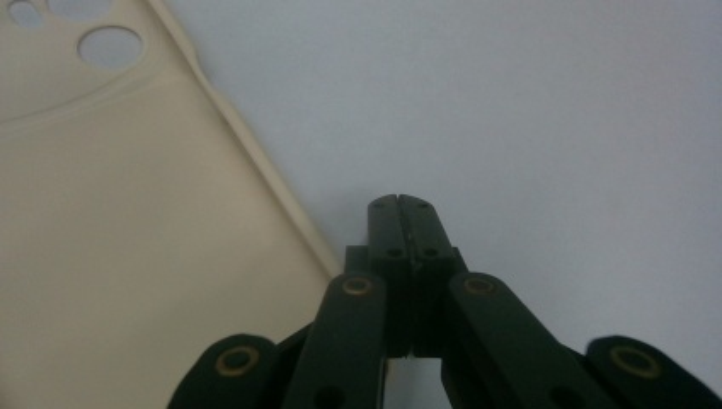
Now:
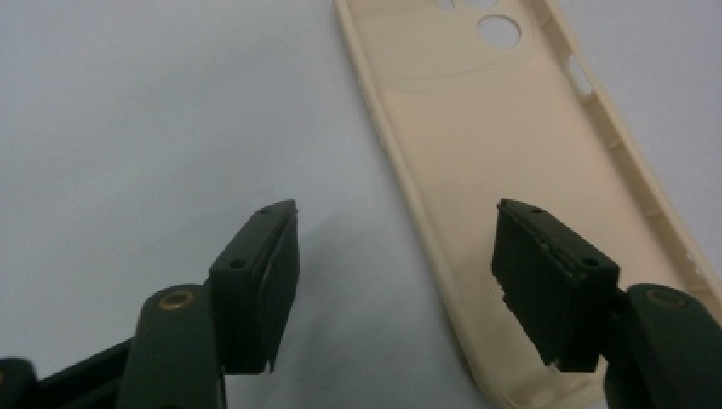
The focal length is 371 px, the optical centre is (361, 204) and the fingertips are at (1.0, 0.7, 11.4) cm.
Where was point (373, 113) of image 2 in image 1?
out of view
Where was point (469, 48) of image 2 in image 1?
[64, 73]
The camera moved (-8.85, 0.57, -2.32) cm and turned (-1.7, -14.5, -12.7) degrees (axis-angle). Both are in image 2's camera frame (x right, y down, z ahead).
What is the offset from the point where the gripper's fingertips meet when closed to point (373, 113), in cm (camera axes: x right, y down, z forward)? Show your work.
Same point in image 1: out of view, so can't triangulate
Depth ≈ 13.8 cm
Right of the camera = (x - centre x) · depth / focal length = (373 - 361) · 13.8 / 371 = 0.4 cm
Down from the camera = (y - centre y) · depth / focal length = (113 - 204) · 13.8 / 371 = -3.4 cm
From the fingertips = (right, down, depth) - fingertips = (0.4, -3.4, 13.8) - (1.0, 0.7, 11.4) = (-0.6, -4.1, 2.4) cm
Would closing now pinch that exact spot? no
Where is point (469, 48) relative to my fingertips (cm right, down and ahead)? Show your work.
Same point in image 1: (64, 73)
Lens distortion: small
With the camera's turn undone = (64, 73) rotated by (1.7, 14.5, 12.7) degrees = (222, 34)
Parallax in x = 222 - 469 = -247 px
Pixels from centre = 222 - 361 = -139 px
Depth = (focal length · move right - pixels from centre · move ahead) / parallax = (371 · (-8.85) - (-139) · (-2.32)) / (-247) = (-3283.35 - 322.48) / (-247) = -3605.83 / (-247) = 14.6 cm
Right of the camera = (x - centre x) · depth / focal length = (469 - 361) · 14.6 / 371 = 4.3 cm
Down from the camera = (y - centre y) · depth / focal length = (48 - 204) · 14.6 / 371 = -6.1 cm
From the fingertips = (right, down, depth) - fingertips = (4.3, -6.1, 14.6) - (1.0, 0.7, 11.4) = (3.3, -6.8, 3.2) cm
Would closing now pinch that exact spot? no
